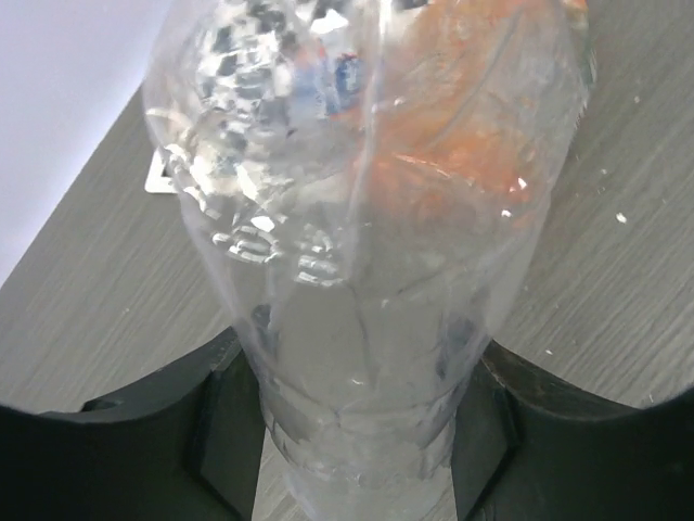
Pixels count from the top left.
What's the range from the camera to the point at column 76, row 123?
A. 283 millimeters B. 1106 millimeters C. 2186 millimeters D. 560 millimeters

D. 560 millimeters

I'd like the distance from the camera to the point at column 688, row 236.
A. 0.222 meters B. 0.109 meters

A. 0.222 meters

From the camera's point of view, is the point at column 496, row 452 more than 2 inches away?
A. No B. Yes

B. Yes

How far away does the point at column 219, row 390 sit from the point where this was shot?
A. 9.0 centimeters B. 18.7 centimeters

A. 9.0 centimeters

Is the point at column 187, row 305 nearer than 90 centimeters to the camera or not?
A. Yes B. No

A. Yes

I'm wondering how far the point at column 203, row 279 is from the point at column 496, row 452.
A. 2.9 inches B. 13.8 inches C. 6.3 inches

B. 13.8 inches

